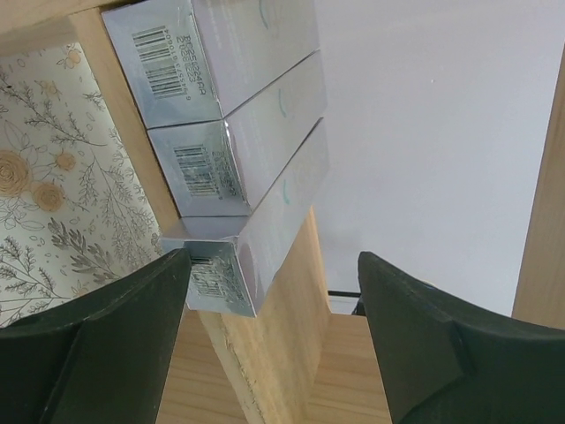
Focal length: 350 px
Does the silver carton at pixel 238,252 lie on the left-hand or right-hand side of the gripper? left
